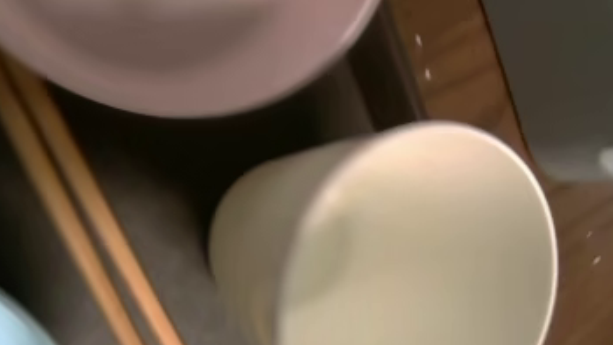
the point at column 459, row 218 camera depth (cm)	15
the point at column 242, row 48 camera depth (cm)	18
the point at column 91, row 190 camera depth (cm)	17
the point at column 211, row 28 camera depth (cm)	19
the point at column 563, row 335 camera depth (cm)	27
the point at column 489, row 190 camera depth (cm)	14
